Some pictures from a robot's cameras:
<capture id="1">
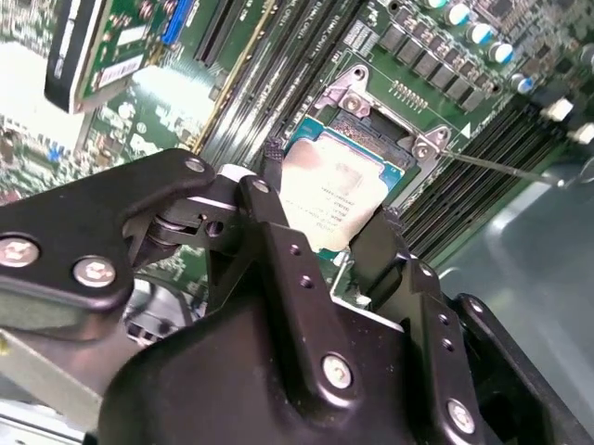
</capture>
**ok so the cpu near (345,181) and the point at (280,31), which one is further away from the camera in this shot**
The point at (280,31) lies farther out.

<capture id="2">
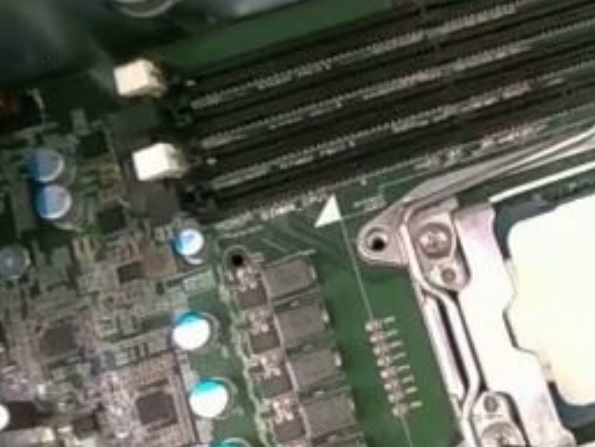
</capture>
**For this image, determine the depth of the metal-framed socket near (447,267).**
The depth is 8.2 in.

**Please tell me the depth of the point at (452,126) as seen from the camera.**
8.5 in, roughly.

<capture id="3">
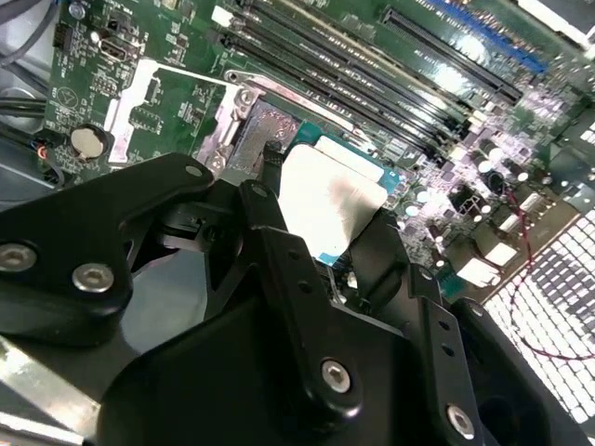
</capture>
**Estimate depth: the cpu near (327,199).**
It's about 5.8 in away.

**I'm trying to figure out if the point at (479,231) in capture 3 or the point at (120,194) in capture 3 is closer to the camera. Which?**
Going with the point at (120,194) in capture 3.

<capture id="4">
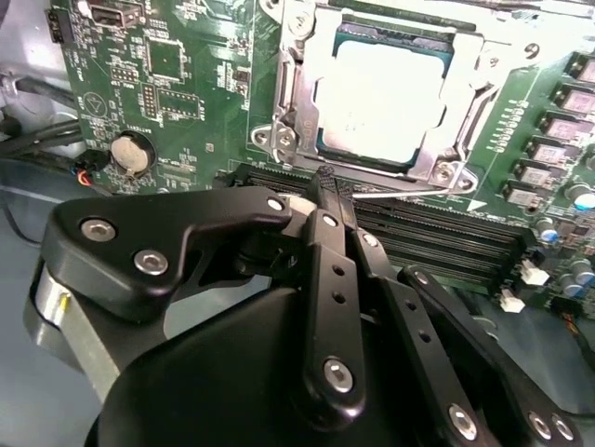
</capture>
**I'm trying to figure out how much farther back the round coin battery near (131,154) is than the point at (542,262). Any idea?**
Something like 1.1 in.

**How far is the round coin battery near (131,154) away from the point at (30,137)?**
Approximately 2.9 in.

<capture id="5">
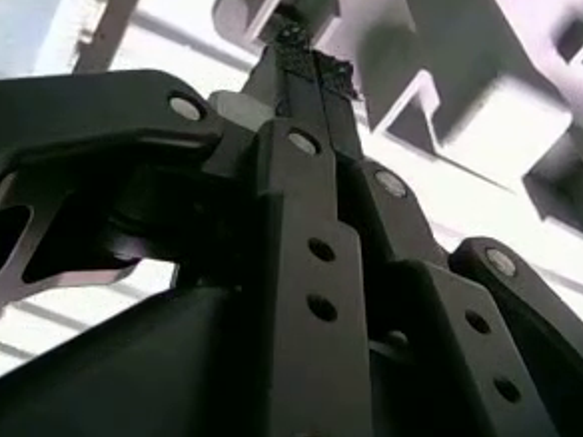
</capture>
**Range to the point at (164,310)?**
About 3.3 in from the camera.

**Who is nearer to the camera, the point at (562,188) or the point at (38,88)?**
Pretty sure it's the point at (38,88).

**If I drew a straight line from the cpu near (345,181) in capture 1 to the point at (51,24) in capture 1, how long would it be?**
I'd say 6.4 in.

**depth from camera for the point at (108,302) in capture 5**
Depth: 18.0 in.

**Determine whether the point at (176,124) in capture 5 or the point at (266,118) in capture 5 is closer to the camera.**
That's the point at (176,124) in capture 5.

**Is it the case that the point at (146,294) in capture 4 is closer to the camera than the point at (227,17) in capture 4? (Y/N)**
Y

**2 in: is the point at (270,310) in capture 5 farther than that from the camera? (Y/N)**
Y

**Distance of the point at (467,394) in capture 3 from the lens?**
The depth is 2.9 in.

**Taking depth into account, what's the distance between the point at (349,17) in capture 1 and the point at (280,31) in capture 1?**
It's about 1.3 in.

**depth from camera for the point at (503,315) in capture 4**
7.5 in, roughly.

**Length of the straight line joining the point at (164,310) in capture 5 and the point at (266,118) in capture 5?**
roughly 2.2 in

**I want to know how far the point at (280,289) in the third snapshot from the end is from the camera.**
Close to 2.9 in.

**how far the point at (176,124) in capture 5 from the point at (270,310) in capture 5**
It comes to 1.5 in.

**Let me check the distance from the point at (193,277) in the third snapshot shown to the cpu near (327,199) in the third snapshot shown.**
roughly 5.4 in

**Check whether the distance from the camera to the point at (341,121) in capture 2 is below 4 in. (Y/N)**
N

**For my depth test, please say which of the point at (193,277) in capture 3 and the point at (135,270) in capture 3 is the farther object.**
My answer is the point at (193,277) in capture 3.

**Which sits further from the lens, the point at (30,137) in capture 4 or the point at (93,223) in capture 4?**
The more distant is the point at (30,137) in capture 4.

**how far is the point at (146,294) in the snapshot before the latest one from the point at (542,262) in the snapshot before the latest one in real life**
Looks like 6.3 in.

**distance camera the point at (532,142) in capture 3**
8.9 in or so.

